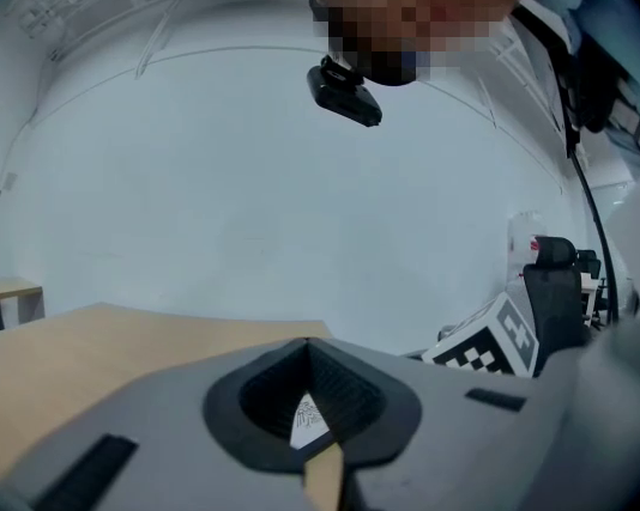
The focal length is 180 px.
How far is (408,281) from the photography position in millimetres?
750

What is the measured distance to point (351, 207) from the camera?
67.4 cm

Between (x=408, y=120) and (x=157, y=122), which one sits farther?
(x=408, y=120)

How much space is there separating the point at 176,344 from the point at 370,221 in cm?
75.2

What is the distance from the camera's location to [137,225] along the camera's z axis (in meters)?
0.500

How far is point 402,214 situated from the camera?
0.723 meters

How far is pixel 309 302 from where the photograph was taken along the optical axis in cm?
66.4

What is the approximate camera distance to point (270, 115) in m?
0.582

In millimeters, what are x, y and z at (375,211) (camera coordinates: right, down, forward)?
(222, -175, 696)

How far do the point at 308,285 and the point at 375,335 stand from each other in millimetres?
376

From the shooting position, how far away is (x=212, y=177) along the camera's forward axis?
21.93 inches

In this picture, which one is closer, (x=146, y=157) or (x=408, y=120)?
(x=146, y=157)

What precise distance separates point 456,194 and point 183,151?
1241 millimetres

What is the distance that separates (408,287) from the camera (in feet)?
2.469

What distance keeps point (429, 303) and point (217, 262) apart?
929mm

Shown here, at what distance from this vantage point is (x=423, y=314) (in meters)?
0.784

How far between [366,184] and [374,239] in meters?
0.220

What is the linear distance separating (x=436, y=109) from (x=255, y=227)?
113.7 centimetres

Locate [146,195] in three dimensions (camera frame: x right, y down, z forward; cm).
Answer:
(-66.2, -23.2, 50.0)

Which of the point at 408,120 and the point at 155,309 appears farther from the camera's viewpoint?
the point at 408,120

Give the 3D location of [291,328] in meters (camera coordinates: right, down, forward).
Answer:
(-0.098, 0.262, 0.614)
